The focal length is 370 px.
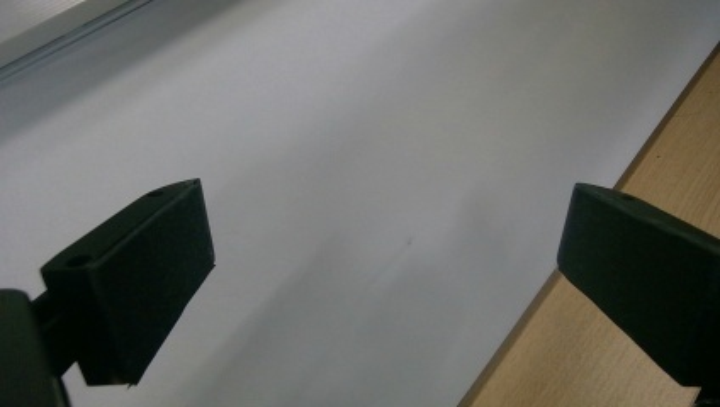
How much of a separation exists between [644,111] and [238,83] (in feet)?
0.619

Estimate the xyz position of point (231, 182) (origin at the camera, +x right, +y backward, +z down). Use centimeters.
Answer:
(-5.3, -15.1, -0.9)

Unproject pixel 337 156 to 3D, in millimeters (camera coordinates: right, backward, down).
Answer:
(-10, -156, -20)

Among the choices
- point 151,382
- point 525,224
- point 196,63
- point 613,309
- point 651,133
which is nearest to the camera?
point 613,309

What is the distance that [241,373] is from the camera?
11.6 centimetres

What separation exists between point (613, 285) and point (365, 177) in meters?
0.094

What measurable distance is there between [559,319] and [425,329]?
0.177 ft

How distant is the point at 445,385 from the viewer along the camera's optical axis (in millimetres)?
114

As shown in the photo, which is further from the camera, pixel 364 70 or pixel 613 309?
pixel 364 70

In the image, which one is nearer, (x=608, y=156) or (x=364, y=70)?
(x=608, y=156)

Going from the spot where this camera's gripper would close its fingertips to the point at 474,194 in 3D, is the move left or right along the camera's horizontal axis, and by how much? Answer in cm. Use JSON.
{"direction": "right", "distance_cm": 3.6}

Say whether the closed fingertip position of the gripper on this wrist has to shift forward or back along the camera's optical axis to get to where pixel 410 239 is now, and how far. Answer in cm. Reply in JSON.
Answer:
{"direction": "forward", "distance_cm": 2.6}

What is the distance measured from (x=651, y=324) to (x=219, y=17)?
0.225 metres

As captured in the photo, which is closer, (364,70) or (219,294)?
(219,294)

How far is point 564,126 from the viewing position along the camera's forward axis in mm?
162

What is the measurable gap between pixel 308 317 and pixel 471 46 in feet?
0.502

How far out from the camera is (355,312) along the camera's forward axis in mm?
125

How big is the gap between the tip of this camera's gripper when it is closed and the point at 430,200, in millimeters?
38

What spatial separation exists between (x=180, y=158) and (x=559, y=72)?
0.591ft

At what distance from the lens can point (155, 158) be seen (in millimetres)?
157

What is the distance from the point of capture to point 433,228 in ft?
0.458

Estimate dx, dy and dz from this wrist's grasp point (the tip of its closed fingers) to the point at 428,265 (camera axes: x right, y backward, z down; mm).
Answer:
(15, -21, 20)

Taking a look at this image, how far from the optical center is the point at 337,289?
0.129 meters

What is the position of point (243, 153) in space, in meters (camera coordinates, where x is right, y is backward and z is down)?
(-0.050, -0.158, -0.022)

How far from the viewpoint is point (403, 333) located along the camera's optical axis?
0.398 feet

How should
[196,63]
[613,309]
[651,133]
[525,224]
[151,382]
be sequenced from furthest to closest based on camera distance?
[196,63] → [651,133] → [525,224] → [151,382] → [613,309]

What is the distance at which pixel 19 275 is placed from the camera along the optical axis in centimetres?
13.3
